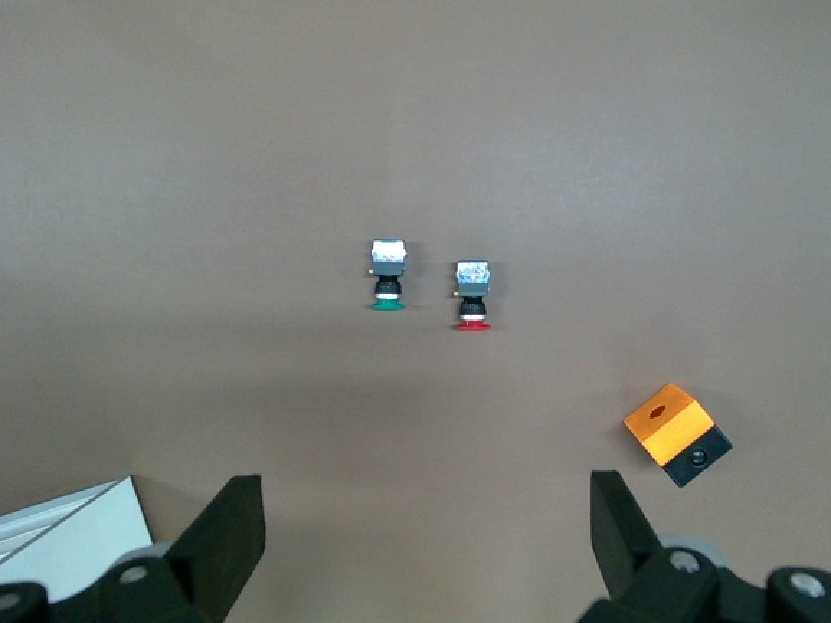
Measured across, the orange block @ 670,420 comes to 2.8 in.
